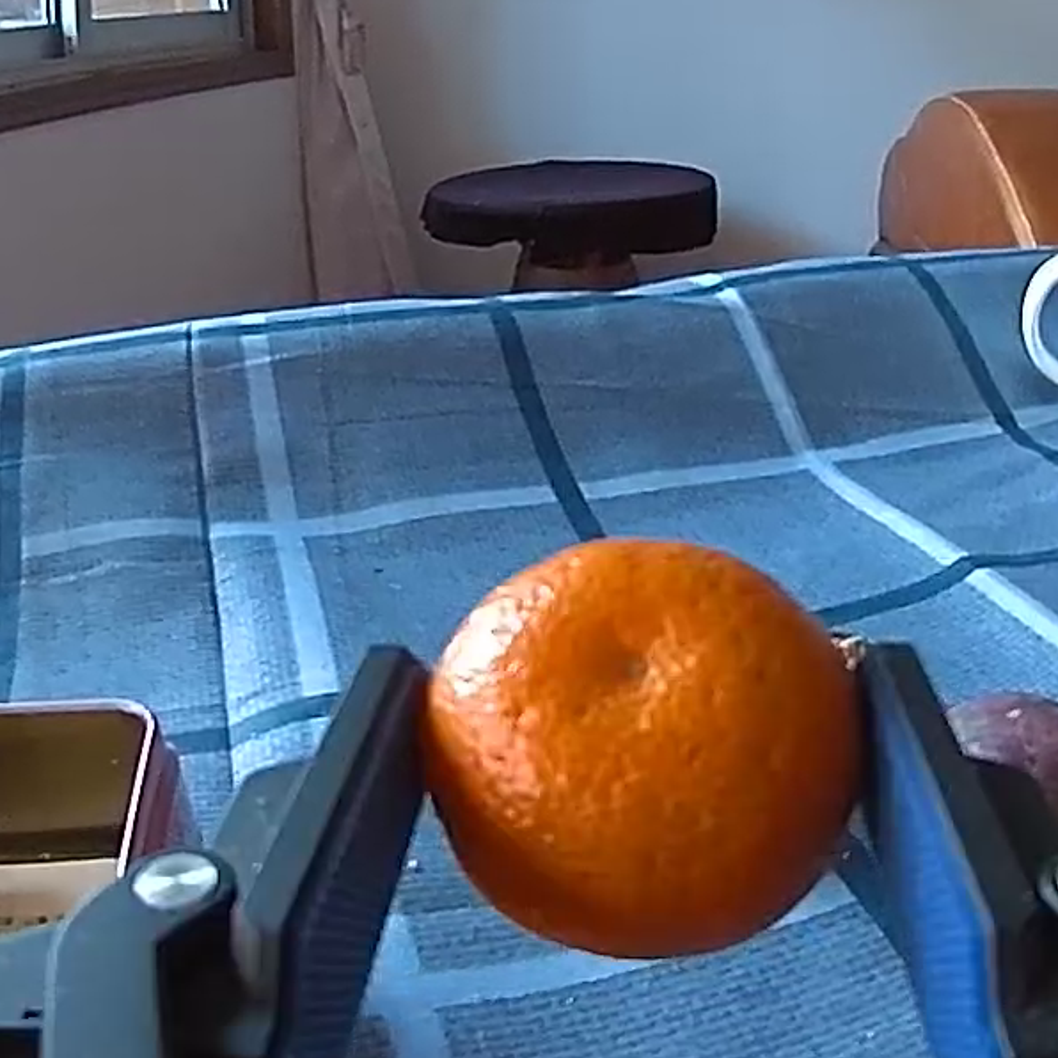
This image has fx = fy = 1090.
Q1. Let's figure out how wide the large orange seen at [643, 746] is. Use millimeters. Reply in plain English.
A1. Side to side, the width of the large orange seen at [643, 746] is about 44 millimeters.

